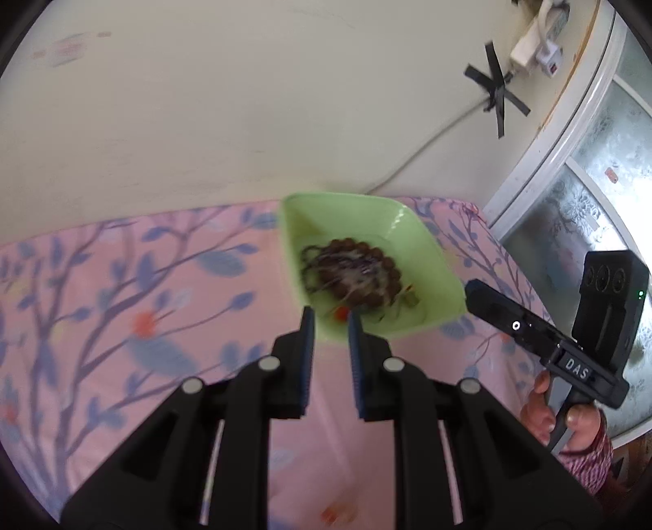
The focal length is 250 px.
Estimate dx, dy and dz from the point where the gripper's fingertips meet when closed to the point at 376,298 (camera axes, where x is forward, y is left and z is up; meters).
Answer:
(0.116, -0.047, -0.005)

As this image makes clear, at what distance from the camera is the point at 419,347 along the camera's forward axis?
241 millimetres

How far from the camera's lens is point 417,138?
0.968 feet

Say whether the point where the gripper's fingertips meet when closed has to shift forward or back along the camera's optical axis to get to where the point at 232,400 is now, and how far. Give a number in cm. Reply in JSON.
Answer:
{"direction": "back", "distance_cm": 7.0}

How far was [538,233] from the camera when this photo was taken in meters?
0.452

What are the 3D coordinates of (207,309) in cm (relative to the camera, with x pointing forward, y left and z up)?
(20.3, 10.9, -4.5)

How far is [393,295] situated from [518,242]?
0.494m

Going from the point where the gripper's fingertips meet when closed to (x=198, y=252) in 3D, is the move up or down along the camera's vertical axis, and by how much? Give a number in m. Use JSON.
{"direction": "up", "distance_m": 0.041}

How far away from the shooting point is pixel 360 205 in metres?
0.299

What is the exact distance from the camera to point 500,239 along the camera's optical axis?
535 mm

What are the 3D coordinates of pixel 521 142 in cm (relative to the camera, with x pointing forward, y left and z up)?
(37.8, -41.1, 24.8)

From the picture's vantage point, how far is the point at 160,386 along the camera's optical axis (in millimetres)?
146

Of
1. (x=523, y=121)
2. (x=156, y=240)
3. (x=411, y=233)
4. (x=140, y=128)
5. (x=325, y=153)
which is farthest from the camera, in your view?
(x=523, y=121)

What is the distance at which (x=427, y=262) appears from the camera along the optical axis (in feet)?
0.920

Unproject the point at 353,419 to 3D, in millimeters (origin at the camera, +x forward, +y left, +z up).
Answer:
(178, -20, -133)

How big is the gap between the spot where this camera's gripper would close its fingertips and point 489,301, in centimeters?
10.8

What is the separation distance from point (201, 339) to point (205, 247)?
0.336 ft

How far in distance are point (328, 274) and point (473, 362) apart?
20.2cm

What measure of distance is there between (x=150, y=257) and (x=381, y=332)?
249 millimetres

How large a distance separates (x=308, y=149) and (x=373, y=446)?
0.980 feet

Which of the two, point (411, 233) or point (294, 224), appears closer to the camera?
point (294, 224)

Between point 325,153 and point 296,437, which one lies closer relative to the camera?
point 296,437

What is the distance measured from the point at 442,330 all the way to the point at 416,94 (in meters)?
0.277

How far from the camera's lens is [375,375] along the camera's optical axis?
0.245 feet

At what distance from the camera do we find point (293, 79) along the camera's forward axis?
0.605 ft

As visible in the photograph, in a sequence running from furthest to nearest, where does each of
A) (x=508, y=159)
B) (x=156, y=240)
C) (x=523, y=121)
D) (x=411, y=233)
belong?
(x=508, y=159), (x=523, y=121), (x=411, y=233), (x=156, y=240)

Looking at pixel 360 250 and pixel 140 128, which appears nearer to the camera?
pixel 140 128
